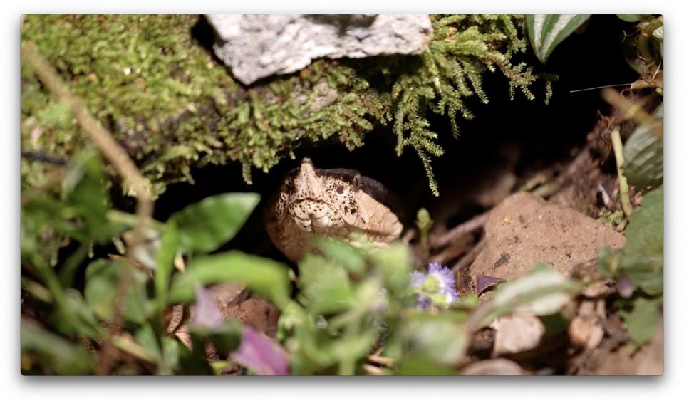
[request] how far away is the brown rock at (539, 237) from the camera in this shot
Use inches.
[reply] Somewhere near 11.0 inches.
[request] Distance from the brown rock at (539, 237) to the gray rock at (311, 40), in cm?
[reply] Somewhere around 8.6 centimeters.
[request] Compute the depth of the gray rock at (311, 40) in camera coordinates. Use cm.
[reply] Roughly 24.0 centimeters from the viewpoint.
